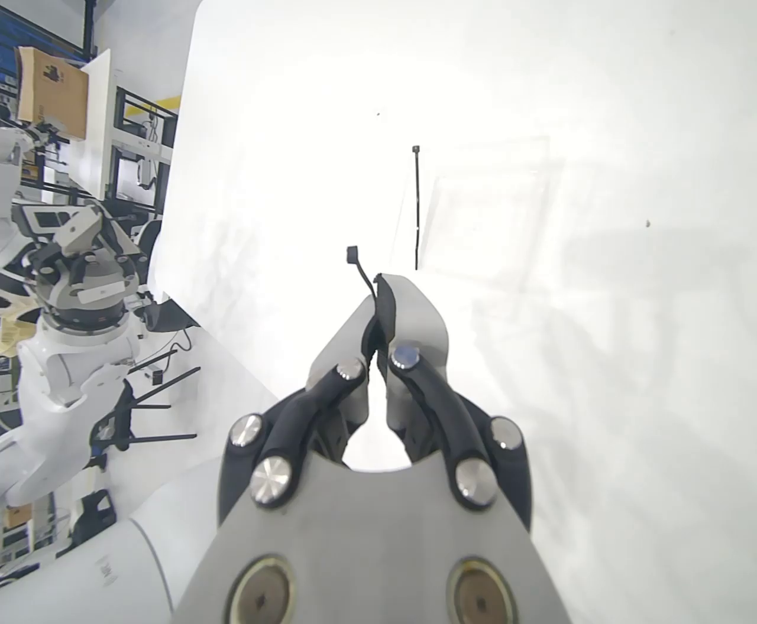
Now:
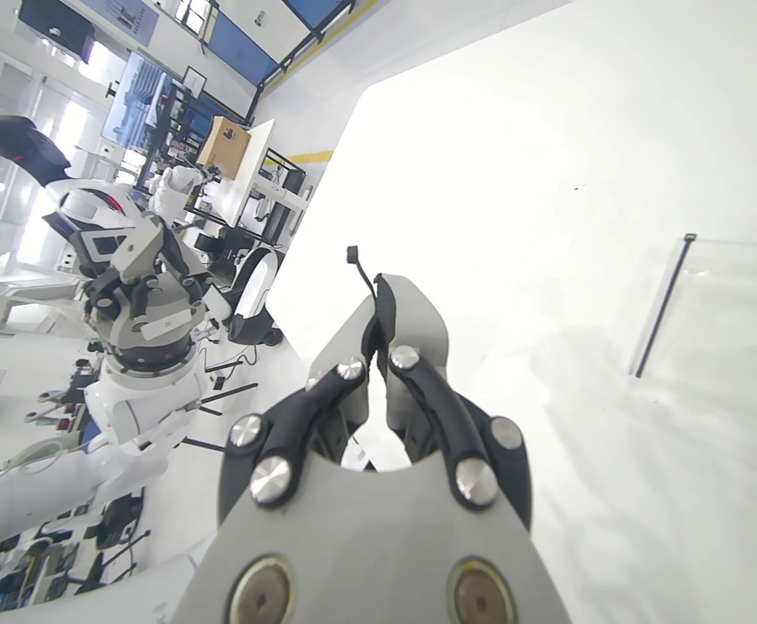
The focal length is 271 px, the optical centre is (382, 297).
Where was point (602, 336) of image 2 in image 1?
[402, 241]
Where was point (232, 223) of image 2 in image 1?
[99, 195]
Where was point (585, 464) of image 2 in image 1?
hidden
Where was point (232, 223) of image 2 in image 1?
[99, 196]
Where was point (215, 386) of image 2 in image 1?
[153, 381]
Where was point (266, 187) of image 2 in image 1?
[133, 144]
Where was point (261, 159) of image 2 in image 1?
[113, 108]
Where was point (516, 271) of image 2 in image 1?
[345, 198]
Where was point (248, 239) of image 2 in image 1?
[139, 213]
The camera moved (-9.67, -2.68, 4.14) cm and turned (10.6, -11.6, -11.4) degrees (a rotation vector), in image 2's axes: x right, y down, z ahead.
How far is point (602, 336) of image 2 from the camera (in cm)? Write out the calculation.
In image 1: (402, 241)
Lens distortion: small
Corrected for the turn = (402, 241) rotated by (-10.6, 11.6, 11.4) degrees = (464, 301)
Shift in x = 464 − 602 = -138 px
Pixels from centre = 464 − 382 = 82 px
Depth = (focal length × move right − pixels from centre × move ahead) ÷ shift = (271 × (-9.67) − 82 × 4.14) ÷ (-138) = (-2620.57 − 339.48) ÷ (-138) = -2960.05 ÷ (-138) = 21.4 cm
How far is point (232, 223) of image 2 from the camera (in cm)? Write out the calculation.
In image 1: (99, 196)
Lens distortion: too large to triangulate
Depth ≈ 140.9 cm
